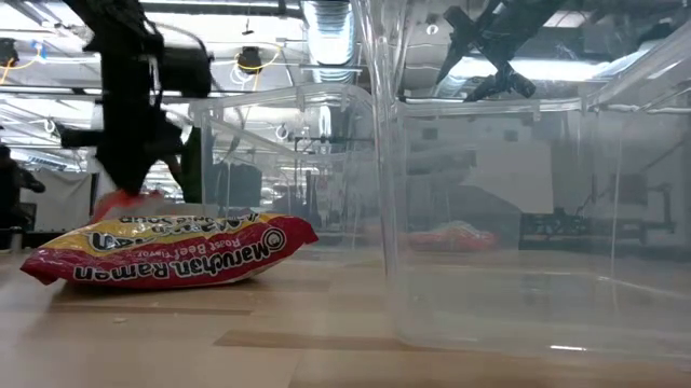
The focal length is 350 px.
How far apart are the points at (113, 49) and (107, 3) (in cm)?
5.6
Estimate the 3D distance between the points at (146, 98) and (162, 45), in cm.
7.6
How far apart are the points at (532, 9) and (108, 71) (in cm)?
57.6
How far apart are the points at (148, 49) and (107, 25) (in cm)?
5.1
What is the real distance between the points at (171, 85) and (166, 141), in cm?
9.9
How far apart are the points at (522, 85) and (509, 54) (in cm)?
5.2
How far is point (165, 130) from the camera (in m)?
0.521
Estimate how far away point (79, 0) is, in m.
0.434
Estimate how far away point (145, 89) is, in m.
0.475
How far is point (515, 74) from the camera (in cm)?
55.5
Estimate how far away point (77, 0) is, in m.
0.437
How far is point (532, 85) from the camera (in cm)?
53.8
